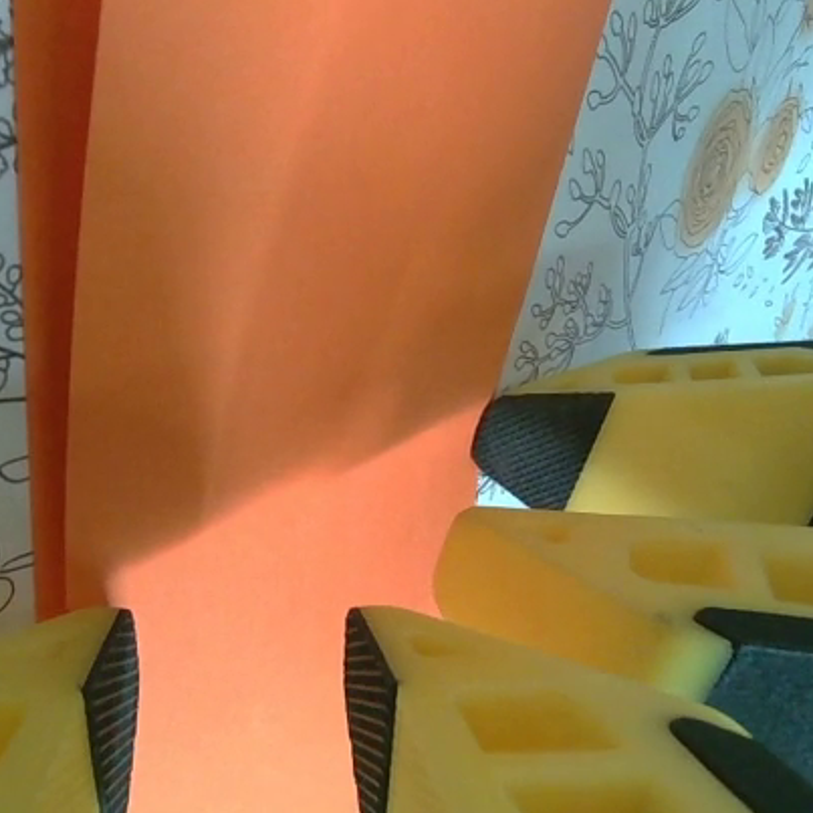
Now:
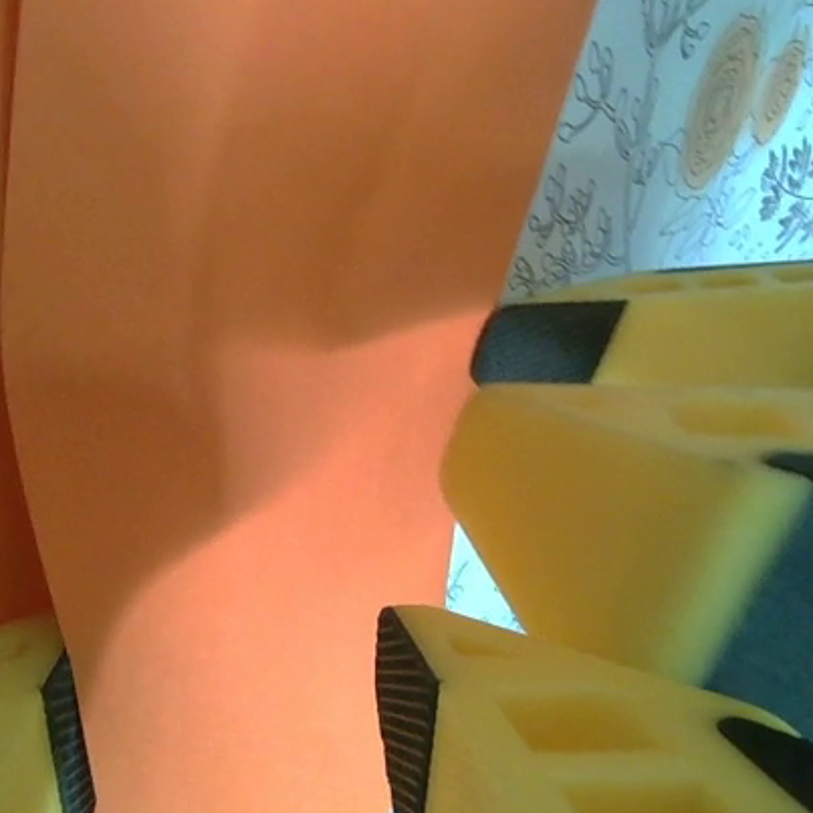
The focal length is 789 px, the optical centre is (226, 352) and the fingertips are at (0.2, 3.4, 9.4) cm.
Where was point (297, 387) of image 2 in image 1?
[314, 509]
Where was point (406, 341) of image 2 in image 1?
[410, 445]
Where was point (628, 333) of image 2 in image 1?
[615, 427]
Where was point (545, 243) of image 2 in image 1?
[548, 324]
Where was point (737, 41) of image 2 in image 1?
[728, 113]
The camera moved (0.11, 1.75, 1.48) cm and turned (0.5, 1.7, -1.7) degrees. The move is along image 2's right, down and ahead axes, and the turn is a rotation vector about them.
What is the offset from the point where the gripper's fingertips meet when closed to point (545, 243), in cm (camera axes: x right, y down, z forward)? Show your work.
Match in image 1: (548, 324)
Lens distortion: small
With the camera's turn undone = (548, 324) rotated by (-0.5, -1.7, 1.7) degrees = (522, 340)
Disparity in y = 340 - 243 = 97 px
Pixels from centre = 340 - 352 = -12 px
Depth = (focal length * move down - pixels from centre * move ahead) / disparity = (789 * 1.75 - (-12) * 1.48) / 97 = (1380.75 - (-17.76)) / 97 = 1398.51 / 97 = 14.4 cm
Right of the camera = (x - centre x) * depth / focal length = (545 - 226) * 14.4 / 789 = 5.8 cm
Down from the camera = (y - centre y) * depth / focal length = (243 - 352) * 14.4 / 789 = -2.0 cm
From the fingertips = (right, down, depth) - fingertips = (5.8, -2.0, 14.4) - (0.2, 3.4, 9.4) = (5.6, -5.4, 5.0) cm
Between the fingers? no
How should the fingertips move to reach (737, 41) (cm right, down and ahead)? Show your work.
Match in image 1: (728, 113)
Lens distortion: small
With the camera's turn undone = (728, 113) rotated by (-0.5, -1.7, 1.7) degrees = (701, 139)
Disparity in y = 139 - 41 = 98 px
Pixels from centre = 139 - 352 = -213 px
Depth = (focal length * move down - pixels from centre * move ahead) / disparity = (789 * 1.75 - (-213) * 1.48) / 98 = (1380.75 - (-315.24)) / 98 = 1695.99 / 98 = 17.3 cm
Right of the camera: about 11.4 cm
Down from the camera: about -6.9 cm
From the fingertips = (right, down, depth) - fingertips = (11.4, -6.9, 17.3) - (0.2, 3.4, 9.4) = (11.2, -10.3, 7.9) cm
Between the fingers? no
